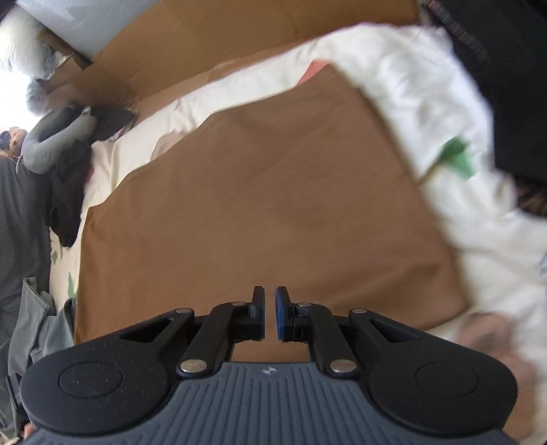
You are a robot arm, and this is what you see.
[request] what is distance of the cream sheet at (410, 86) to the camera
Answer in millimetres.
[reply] 245 mm.
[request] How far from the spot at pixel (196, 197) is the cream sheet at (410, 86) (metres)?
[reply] 0.318 m.
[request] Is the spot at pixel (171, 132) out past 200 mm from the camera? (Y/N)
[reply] Y.
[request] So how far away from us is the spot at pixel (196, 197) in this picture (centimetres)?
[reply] 32.7 cm.
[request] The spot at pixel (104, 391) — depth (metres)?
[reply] 0.039 m.
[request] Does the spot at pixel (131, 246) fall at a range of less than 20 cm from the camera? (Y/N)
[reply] N.
